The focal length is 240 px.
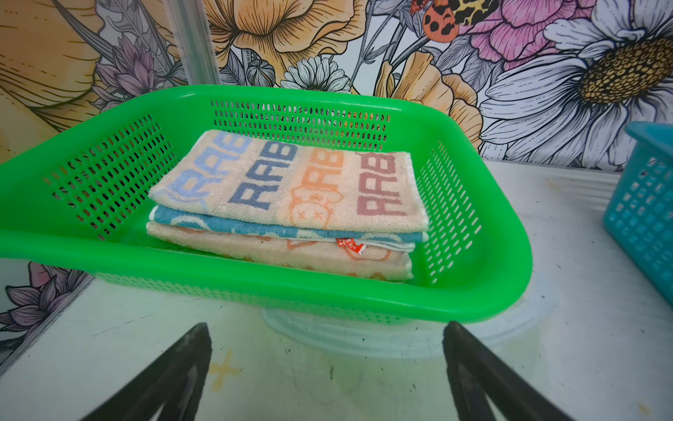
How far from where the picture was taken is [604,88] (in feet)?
1.134

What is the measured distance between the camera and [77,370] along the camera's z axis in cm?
16.9

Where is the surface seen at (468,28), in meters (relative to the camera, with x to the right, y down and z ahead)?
(0.196, -0.227, 0.330)

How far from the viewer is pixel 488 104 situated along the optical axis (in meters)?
0.382

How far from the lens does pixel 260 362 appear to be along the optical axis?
0.579 ft

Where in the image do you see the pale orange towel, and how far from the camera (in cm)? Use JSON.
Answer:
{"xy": [291, 256], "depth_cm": 21.7}

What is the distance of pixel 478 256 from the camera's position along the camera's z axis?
6.11 inches

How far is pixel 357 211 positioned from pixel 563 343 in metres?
0.194

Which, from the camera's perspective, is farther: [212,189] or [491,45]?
[491,45]

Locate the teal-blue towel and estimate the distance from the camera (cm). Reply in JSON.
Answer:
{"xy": [255, 227], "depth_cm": 22.0}

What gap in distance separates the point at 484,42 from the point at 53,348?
55.7 cm

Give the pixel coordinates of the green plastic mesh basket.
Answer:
[218,269]

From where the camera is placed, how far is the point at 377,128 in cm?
31.4

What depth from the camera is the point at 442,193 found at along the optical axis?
230 mm

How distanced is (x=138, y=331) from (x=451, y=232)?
26.6 cm

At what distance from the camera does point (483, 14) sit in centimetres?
31.8

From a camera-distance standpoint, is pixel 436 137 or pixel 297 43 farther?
pixel 297 43

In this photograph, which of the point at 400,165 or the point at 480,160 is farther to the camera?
the point at 400,165

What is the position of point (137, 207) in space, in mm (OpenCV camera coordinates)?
(-214, 5, 265)

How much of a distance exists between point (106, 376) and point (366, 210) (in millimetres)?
224
